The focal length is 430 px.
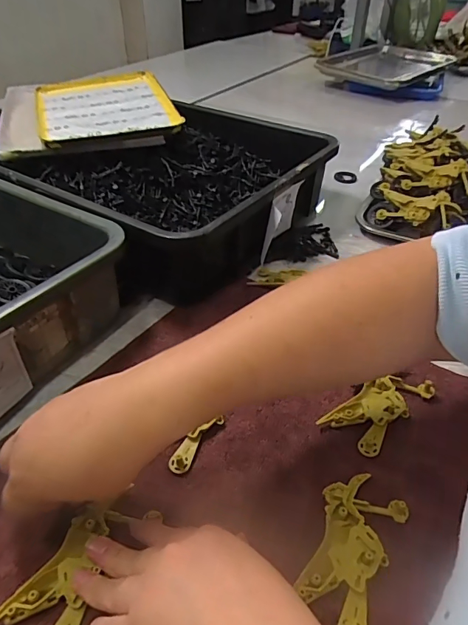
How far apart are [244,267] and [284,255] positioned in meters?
0.063

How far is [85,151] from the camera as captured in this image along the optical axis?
60.3 cm

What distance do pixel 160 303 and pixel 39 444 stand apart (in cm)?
25.9

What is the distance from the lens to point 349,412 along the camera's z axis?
1.173 feet

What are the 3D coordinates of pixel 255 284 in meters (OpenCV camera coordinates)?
(0.025, -0.032, 0.496)

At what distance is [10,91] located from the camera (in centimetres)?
72.8

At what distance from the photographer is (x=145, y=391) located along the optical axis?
0.228 m

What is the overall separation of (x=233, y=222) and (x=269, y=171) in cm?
26.2

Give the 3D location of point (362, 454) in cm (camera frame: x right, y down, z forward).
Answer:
(10.2, 11.2, 33.8)

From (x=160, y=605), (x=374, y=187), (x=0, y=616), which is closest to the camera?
(x=160, y=605)

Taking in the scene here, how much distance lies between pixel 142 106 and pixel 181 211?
0.224 metres

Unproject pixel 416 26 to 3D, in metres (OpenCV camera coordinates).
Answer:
(0.699, -1.094, 1.633)

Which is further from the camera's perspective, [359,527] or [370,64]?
[370,64]

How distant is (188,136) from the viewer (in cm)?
68.7

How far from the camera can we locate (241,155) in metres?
0.677

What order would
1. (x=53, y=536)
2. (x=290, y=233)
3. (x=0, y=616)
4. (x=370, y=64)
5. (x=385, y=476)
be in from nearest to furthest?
(x=0, y=616)
(x=53, y=536)
(x=385, y=476)
(x=290, y=233)
(x=370, y=64)

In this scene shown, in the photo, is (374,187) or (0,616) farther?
(374,187)

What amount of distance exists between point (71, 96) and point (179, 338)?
1.779ft

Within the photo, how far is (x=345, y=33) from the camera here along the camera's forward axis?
1413mm

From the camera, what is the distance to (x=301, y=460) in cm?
33.3

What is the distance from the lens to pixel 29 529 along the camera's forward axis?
0.285m

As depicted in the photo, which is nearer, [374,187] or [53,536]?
[53,536]

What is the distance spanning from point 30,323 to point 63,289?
0.123 ft
